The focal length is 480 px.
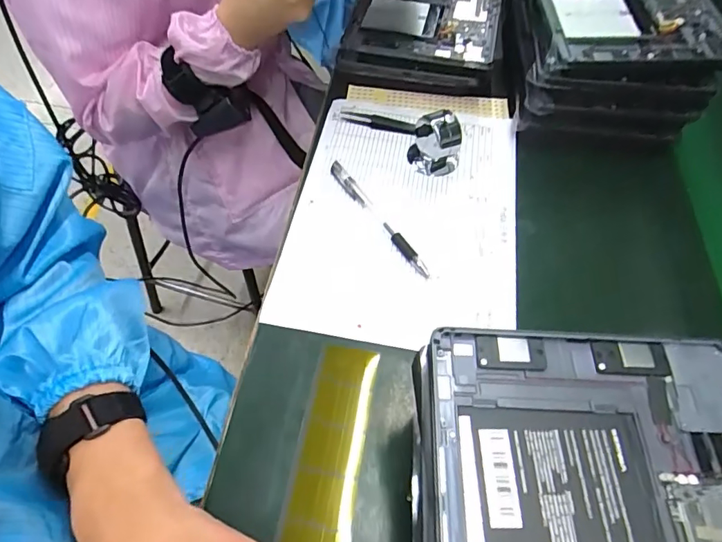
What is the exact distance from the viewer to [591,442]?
0.238m

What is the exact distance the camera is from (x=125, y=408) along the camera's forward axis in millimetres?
309

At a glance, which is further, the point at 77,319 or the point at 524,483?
the point at 77,319

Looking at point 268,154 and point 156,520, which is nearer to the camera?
point 156,520

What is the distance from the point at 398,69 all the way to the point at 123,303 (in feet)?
1.259

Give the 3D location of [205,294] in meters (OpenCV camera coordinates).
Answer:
(-0.345, 0.051, 1.065)

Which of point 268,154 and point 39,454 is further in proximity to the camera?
point 268,154

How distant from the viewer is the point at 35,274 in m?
0.321

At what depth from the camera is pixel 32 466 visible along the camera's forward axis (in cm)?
29.2

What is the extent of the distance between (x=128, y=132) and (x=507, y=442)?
1.716ft

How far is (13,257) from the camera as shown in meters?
0.314

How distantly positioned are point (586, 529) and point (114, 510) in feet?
0.817

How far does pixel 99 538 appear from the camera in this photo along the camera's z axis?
0.265 metres

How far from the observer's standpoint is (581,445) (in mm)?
237

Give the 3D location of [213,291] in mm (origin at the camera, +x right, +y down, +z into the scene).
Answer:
(-324, 45, 1052)

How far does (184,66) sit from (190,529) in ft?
1.425

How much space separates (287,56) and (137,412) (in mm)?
603

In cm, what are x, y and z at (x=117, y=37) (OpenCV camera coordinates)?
(-25.8, -24.7, 50.8)

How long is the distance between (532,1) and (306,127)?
0.363m

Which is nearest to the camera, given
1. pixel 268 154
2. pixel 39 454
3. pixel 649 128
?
pixel 39 454

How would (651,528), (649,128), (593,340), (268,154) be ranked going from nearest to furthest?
(651,528) < (593,340) < (649,128) < (268,154)

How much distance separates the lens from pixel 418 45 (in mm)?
528

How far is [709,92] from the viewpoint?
0.456 m
